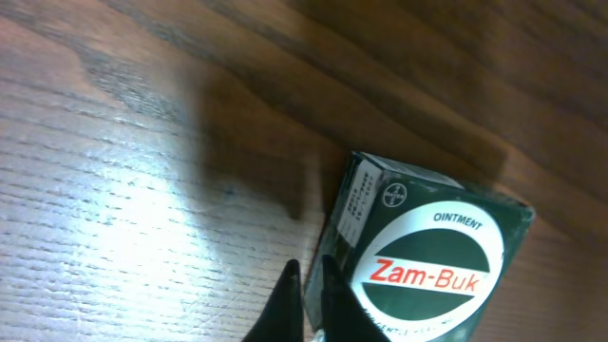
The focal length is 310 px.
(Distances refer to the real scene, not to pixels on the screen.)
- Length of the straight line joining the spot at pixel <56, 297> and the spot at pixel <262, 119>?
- 3.5 in
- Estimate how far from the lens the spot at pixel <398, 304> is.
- 3.8 in
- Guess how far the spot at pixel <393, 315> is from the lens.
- 3.8 in
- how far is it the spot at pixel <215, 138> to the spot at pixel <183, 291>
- 2.3 in
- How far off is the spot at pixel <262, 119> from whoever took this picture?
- 3.8 in
